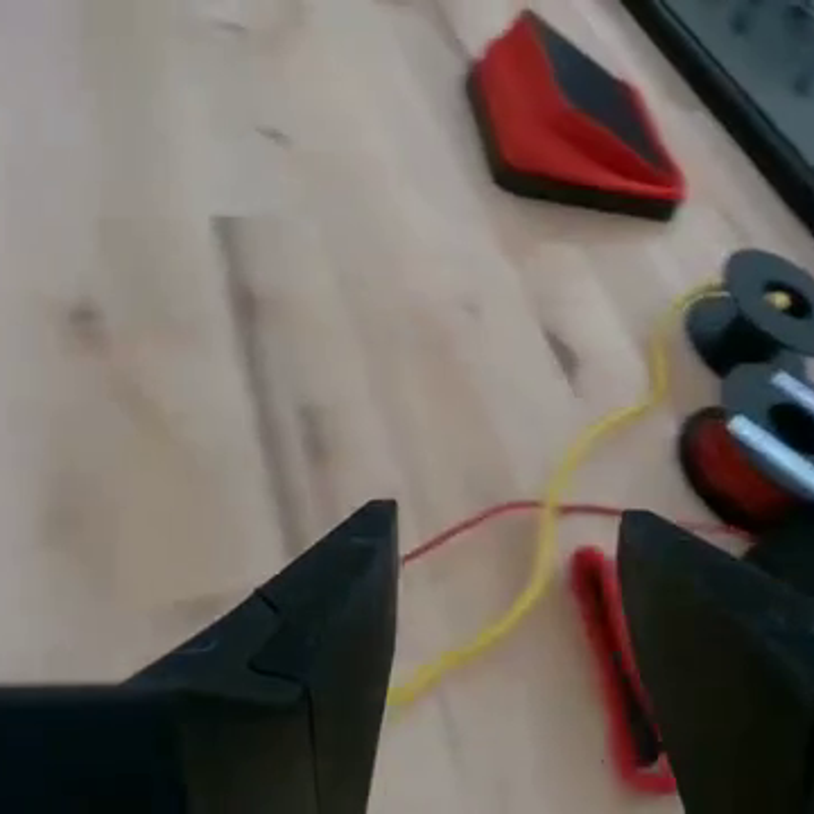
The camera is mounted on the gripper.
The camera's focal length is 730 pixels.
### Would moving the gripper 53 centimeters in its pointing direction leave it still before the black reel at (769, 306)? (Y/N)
N

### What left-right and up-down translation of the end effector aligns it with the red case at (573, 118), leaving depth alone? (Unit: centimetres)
5.2 right, 6.4 up

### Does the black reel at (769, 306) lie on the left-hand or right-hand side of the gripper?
right

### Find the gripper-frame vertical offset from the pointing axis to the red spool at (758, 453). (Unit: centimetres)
5.4 down

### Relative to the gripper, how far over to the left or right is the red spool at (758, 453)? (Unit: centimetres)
10.5 right

